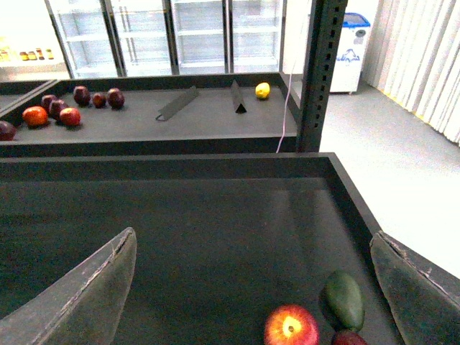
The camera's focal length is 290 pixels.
(1) How big is the sideways gap from the hand to the green avocado @ x=344, y=300, and which way? A rough figure will do.
Solution: right 17 cm
(2) By how much should the gripper move forward to bring its tips level with the green avocado @ x=344, y=300? A rough figure will do.
Solution: 22 cm
(3) Using the camera on my hand, how far up or down is the green avocado @ x=344, y=300 from where I point? A rough figure will do.
Solution: down 33 cm
